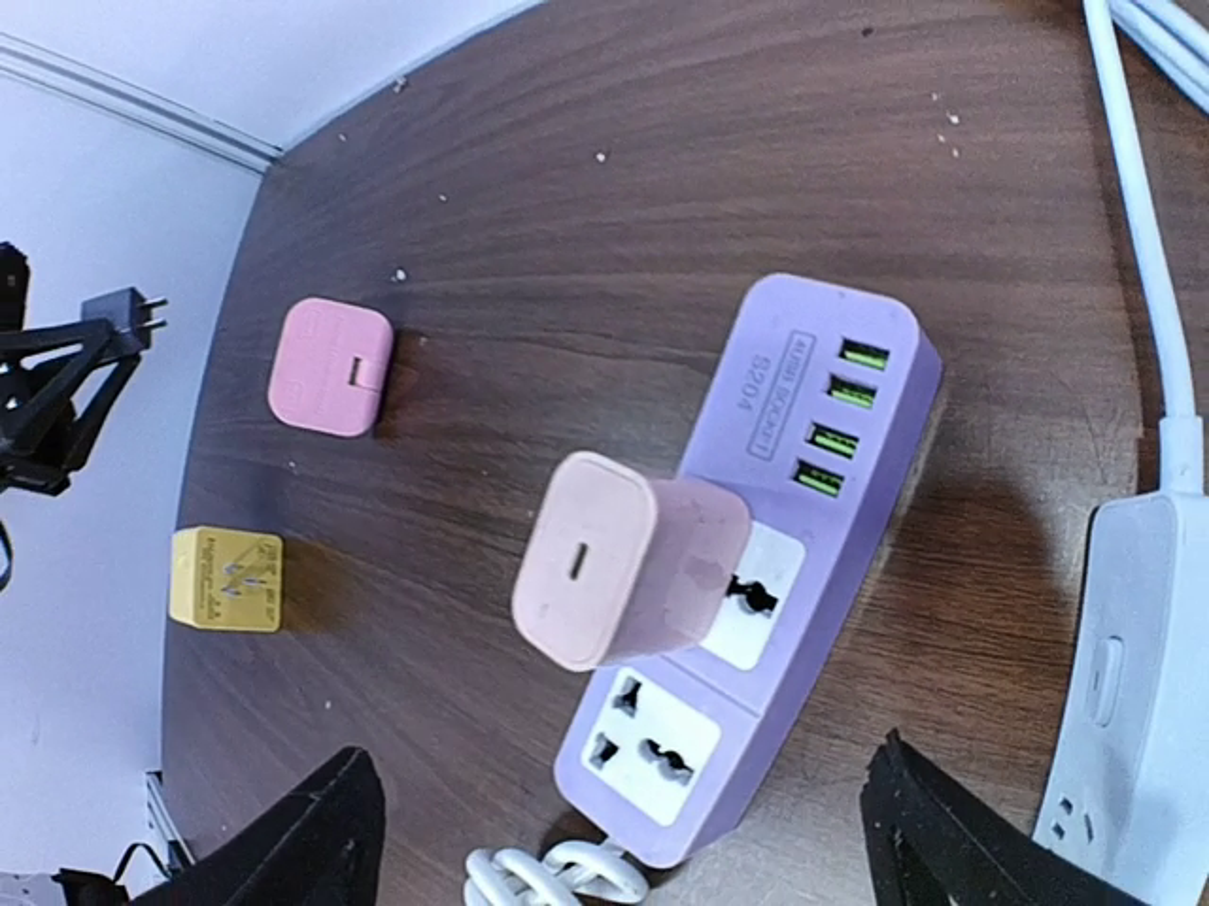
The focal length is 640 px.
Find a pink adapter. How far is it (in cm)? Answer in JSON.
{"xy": [631, 555], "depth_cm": 11.9}
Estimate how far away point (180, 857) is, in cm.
43.8
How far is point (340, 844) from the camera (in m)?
0.07
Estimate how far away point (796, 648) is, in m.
0.14
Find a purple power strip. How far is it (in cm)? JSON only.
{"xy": [803, 367], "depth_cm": 14.9}
